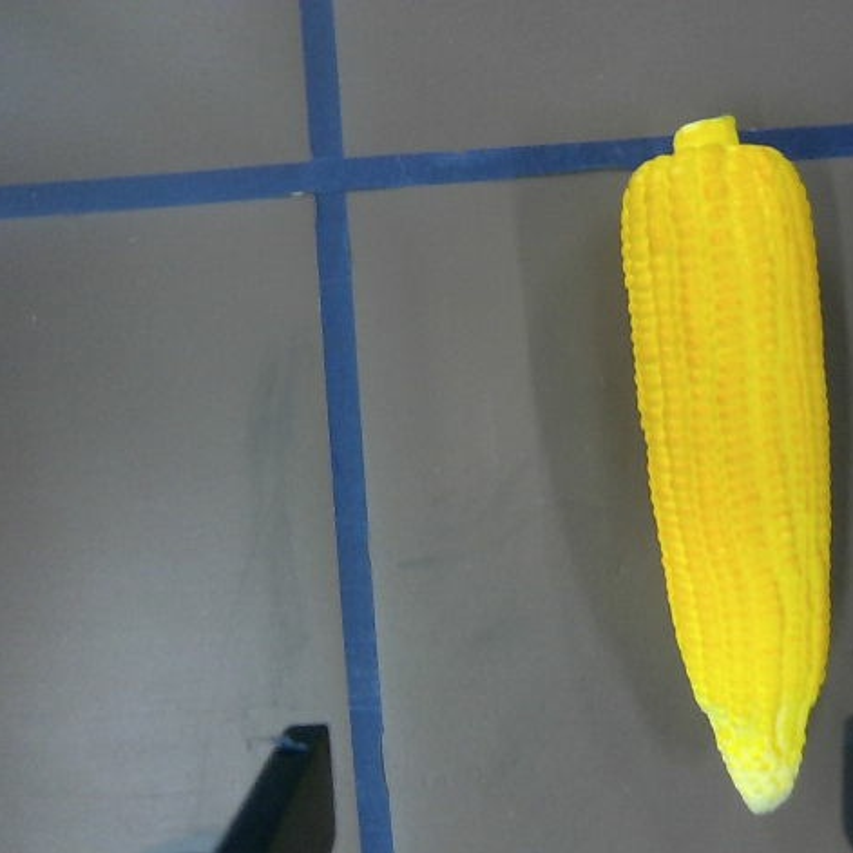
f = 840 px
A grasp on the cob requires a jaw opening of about 5cm.
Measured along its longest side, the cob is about 19cm.
